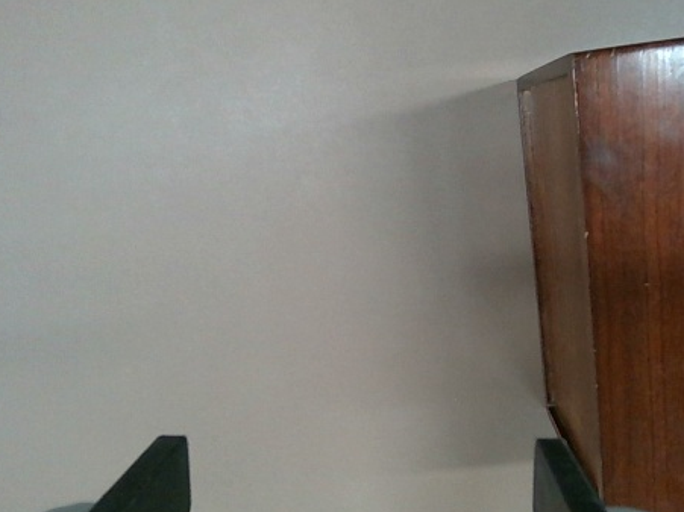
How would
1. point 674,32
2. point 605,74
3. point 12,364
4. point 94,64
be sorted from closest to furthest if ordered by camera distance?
point 605,74 < point 674,32 < point 94,64 < point 12,364

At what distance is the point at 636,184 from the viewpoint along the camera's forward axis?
0.354 metres

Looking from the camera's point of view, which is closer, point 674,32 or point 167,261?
point 674,32

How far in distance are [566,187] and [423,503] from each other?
0.425 meters

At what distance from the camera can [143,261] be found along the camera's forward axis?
0.644m

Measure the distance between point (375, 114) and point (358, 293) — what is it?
184mm

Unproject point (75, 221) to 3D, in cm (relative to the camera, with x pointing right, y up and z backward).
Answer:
(-27.9, 3.6, -64.5)

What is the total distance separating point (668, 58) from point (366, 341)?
40.0 centimetres

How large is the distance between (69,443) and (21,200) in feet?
0.917

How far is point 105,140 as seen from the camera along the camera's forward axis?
2.039 feet

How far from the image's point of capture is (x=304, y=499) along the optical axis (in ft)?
2.233

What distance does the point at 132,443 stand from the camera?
2.273ft

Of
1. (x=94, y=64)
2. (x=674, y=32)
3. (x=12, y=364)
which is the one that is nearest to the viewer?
(x=674, y=32)

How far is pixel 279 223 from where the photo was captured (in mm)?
615

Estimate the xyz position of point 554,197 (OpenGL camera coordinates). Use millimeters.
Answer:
(169, 46, -452)

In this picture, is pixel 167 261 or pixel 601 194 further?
pixel 167 261

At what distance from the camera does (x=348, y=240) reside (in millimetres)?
609

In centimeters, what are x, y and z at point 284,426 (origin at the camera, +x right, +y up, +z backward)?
(-6.3, -19.0, -66.4)

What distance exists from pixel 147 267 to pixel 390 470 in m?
0.346

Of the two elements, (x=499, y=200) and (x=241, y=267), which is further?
(x=241, y=267)

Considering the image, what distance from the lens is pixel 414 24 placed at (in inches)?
21.82

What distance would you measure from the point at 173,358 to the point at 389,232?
0.276 meters

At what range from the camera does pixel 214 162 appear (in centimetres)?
61.1
